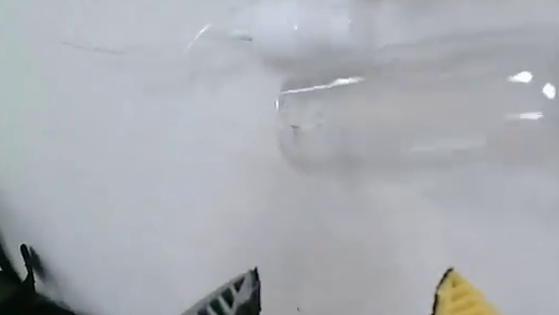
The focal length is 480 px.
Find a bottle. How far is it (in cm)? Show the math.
Pixel: (508, 97)
Opposite edges: (455, 35), (463, 161)
Apparent span = √((463 − 455)² + (161 − 35)²) = 126 px
Actual span ≈ 4.5 cm
Distance from the camera = focal length × actual span / apparent span = 480 × 4.5 / 126 = 17.1 cm
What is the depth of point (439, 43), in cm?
17.3
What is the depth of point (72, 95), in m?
0.302
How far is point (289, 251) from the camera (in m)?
0.251
